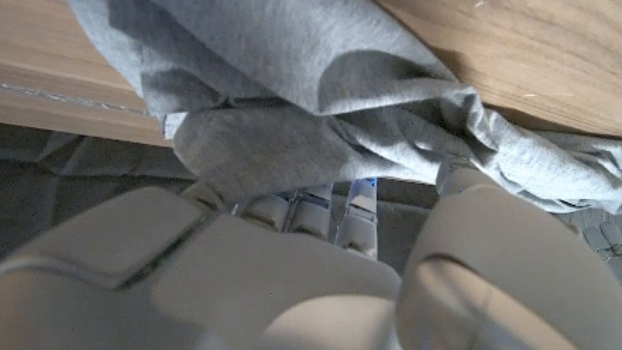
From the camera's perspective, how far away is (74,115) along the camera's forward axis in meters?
0.360

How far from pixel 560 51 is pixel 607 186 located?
0.552 feet

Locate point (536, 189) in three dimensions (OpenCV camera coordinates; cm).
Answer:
(17.2, 1.0, 22.5)

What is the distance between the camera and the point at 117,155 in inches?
20.79

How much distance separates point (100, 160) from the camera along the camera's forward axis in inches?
20.45

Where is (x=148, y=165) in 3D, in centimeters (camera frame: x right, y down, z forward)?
(-26.6, -1.6, 54.2)

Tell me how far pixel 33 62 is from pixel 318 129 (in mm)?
209

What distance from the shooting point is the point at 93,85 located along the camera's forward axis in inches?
9.56

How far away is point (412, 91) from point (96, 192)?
0.546 metres

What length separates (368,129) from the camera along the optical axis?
0.409ft

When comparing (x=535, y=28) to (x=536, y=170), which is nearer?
(x=535, y=28)

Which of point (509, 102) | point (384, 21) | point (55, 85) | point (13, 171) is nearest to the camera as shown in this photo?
point (384, 21)

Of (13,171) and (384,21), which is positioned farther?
(13,171)

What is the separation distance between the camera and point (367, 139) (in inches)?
4.91

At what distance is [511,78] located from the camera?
143mm

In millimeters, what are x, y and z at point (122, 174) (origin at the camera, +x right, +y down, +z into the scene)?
(-300, -3, 528)

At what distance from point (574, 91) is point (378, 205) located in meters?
0.577

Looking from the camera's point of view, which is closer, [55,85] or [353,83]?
[353,83]

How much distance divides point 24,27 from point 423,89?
191mm

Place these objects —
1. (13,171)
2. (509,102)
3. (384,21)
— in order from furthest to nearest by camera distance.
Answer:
(13,171), (509,102), (384,21)

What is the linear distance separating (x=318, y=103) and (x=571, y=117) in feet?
0.606

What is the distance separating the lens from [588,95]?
151 millimetres

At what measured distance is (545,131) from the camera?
0.215 meters
